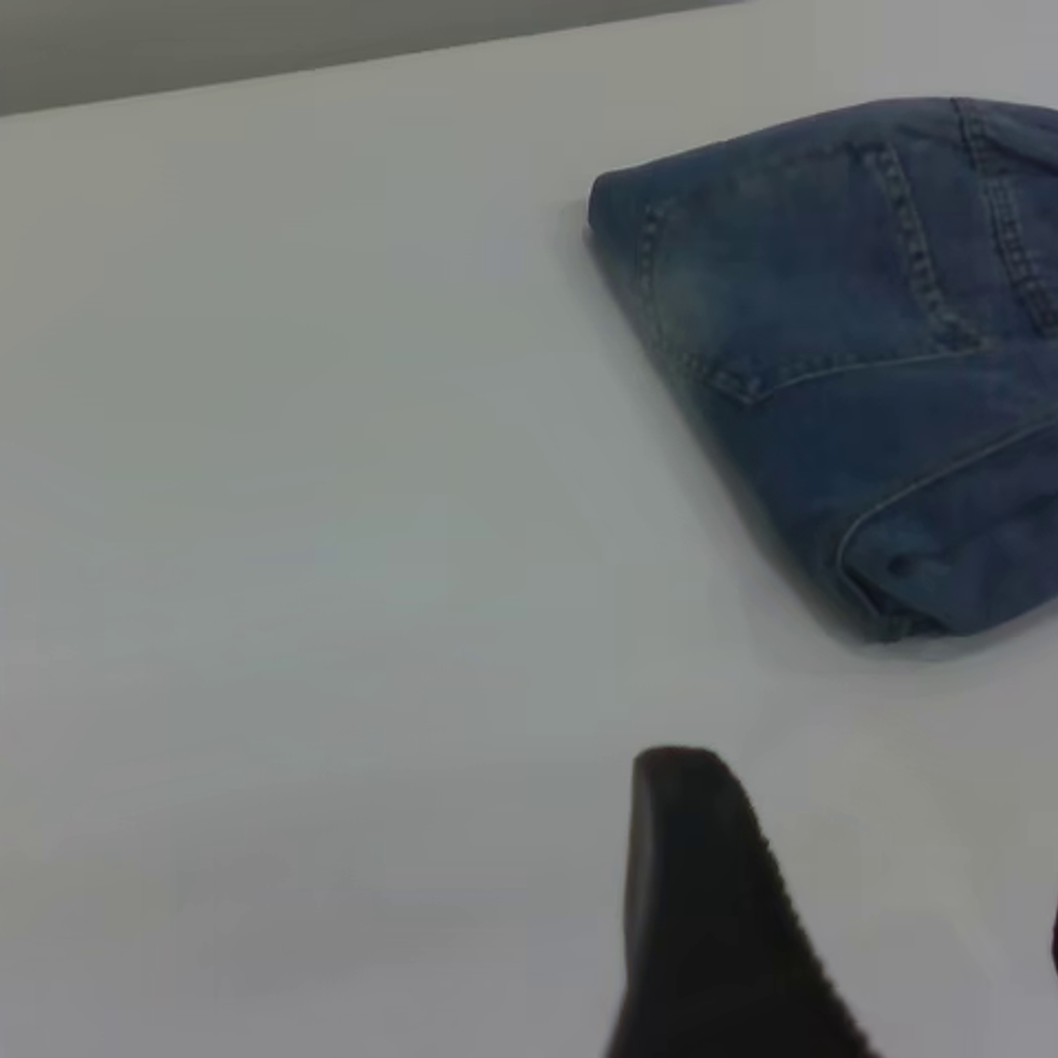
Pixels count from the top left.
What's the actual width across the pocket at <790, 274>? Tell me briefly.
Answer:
About 125 millimetres across.
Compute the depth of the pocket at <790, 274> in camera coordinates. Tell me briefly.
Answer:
Maybe 591 millimetres.
